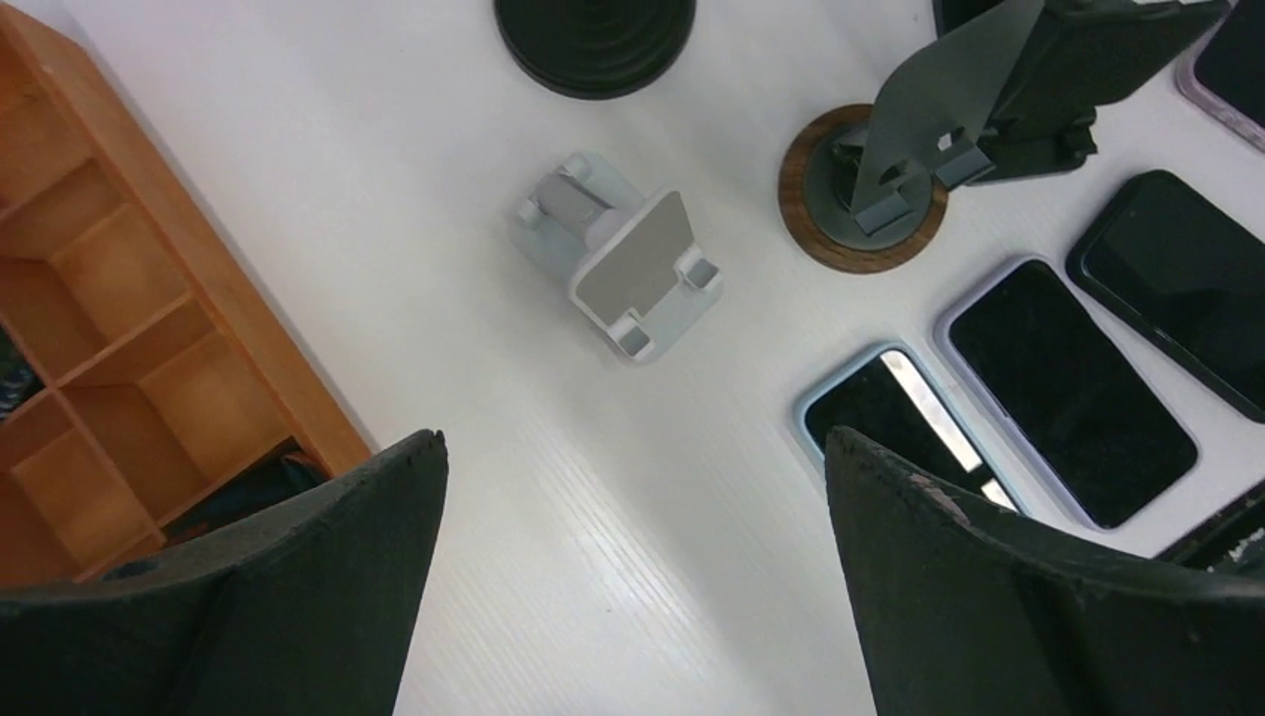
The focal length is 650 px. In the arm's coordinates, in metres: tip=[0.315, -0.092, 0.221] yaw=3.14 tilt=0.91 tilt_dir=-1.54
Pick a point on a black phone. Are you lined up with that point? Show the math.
Black phone: pixel (1165, 260)
Spot straight below the gripper: (653, 404)
Error right in the image ≈ 0.280 m
Error up in the image ≈ 0.077 m
Image right, in the arm's axes = (cos(yaw), sin(yaw)) = (cos(3.14), sin(3.14)) = (-1.000, 0.002)
Image up, in the arm's axes = (-sin(yaw), cos(yaw)) = (-0.002, -1.000)
Move = error right × image right + error up × image up = 0.280 × (-1.000, 0.002) + 0.077 × (-0.002, -1.000) = (-0.280, -0.076) m
Goal = tip + move = (0.315, -0.092) + (-0.280, -0.076) = (0.035, -0.168) m
Distance to move = √((-0.280)² + (-0.076)²) = 0.290 m
Lined up (within 0.02 m)? 0.290 ≥ 0.02, so no
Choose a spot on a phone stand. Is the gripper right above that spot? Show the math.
Phone stand: pixel (634, 227)
Spot straight below the gripper: (653, 404)
Error right in the image ≈ -0.004 m
Error up in the image ≈ 0.074 m
Image right, in the arm's axes = (cos(yaw), sin(yaw)) = (cos(3.14), sin(3.14)) = (-1.000, 0.002)
Image up, in the arm's axes = (-sin(yaw), cos(yaw)) = (-0.002, -1.000)
Move = error right × image right + error up × image up = -0.004 × (-1.000, 0.002) + 0.074 × (-0.002, -1.000) = (0.004, -0.074) m
Goal = tip + move = (0.315, -0.092) + (0.004, -0.074) = (0.319, -0.166) m
Distance to move = √(0.004² + (-0.074)²) = 0.074 m
Lined up (within 0.02 m)? 0.074 ≥ 0.02, so no
